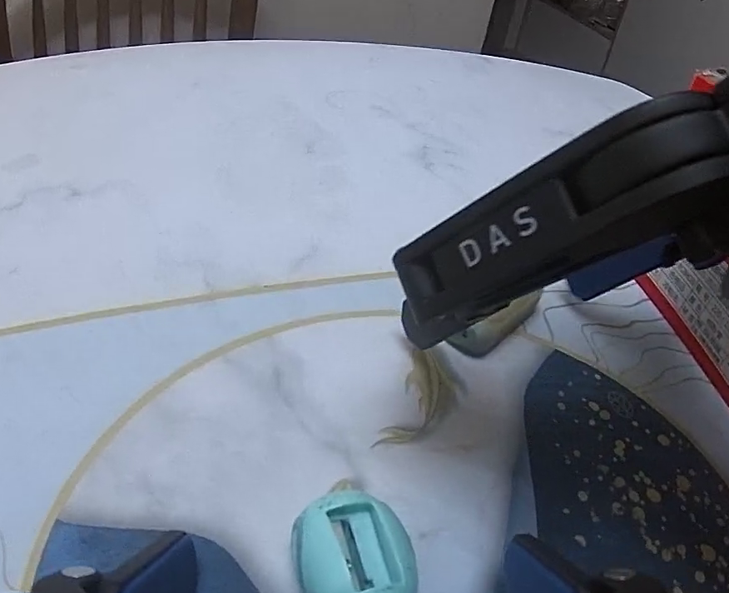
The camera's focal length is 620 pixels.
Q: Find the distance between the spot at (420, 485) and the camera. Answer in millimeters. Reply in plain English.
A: The spot at (420, 485) is at a depth of 181 millimeters.
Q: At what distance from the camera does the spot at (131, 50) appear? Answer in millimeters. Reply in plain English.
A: In camera coordinates, the spot at (131, 50) has a depth of 419 millimeters.
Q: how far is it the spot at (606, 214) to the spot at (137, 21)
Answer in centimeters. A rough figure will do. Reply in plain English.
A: In the real scene, the spot at (606, 214) and the spot at (137, 21) are separated by 100 centimeters, point to point.
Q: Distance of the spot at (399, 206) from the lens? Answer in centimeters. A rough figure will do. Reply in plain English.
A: The estimated depth of the spot at (399, 206) from the camera is 30 centimeters.
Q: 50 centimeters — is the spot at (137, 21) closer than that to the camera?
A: no
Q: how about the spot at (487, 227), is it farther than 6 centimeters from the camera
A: yes
